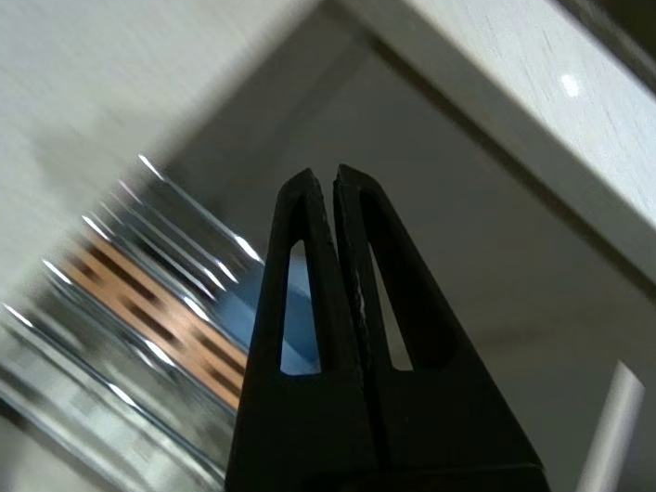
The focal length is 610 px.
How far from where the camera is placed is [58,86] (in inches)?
11.15

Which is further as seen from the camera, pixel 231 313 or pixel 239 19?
pixel 231 313

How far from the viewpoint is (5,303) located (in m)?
0.246

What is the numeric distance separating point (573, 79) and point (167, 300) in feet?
1.304

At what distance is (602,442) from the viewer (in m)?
0.468

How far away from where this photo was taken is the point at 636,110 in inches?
18.64

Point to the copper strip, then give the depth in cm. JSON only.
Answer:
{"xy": [150, 315], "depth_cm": 57.1}

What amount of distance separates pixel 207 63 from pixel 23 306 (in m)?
0.159

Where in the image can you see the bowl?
[298, 319]

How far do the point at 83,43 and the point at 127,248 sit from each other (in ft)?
1.048

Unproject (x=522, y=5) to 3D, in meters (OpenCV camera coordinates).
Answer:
(0.146, -0.182, 0.457)

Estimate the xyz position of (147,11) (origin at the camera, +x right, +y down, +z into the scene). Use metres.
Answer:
(-0.098, -0.127, 0.316)

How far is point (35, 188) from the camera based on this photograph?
265 mm

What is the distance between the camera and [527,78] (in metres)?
0.433

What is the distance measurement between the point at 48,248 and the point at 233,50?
0.150m

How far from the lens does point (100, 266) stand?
1.828ft

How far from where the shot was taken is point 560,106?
440mm

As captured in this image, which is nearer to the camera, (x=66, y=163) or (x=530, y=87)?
(x=66, y=163)

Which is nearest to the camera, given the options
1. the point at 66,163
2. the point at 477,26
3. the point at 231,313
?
the point at 66,163
